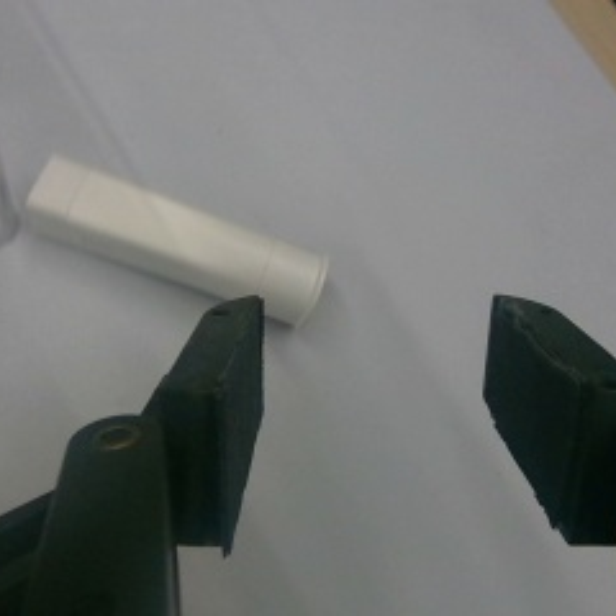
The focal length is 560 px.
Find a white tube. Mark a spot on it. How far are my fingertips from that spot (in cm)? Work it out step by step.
Where the fingertips would meet: pixel (368, 339), depth ≈ 11.2 cm
White tube: pixel (96, 211), depth ≈ 15.9 cm
Ahead = object depth - fingertip depth = 15.9 - 11.2 = 4.7 cm
Right of the fingertips ≈ -7.4 cm
Down from the fingertips ≈ -3.4 cm
Total distance = √(ahead² + right² + down²) = √(4.7² + (-7.4)² + (-3.4)²) = 9.4 cm
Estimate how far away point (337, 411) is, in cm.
18.7
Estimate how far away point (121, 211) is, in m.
0.160
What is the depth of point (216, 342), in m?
0.084
